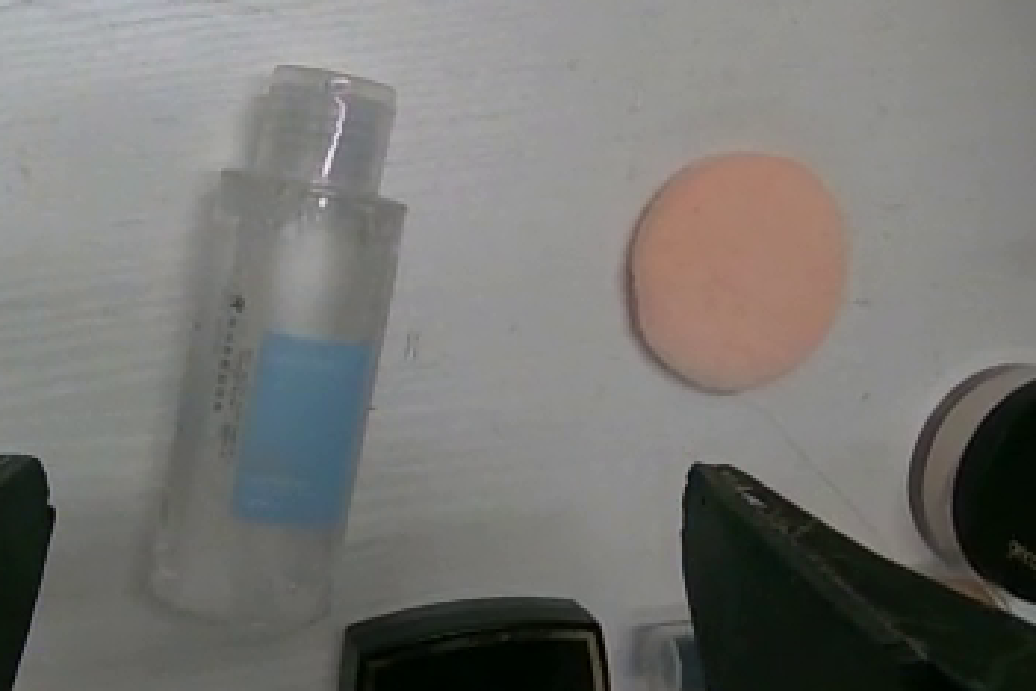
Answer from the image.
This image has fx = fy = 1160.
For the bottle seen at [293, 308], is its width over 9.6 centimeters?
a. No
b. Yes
a.

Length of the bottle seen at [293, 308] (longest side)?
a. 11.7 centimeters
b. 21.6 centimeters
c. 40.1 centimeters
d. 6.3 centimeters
a.

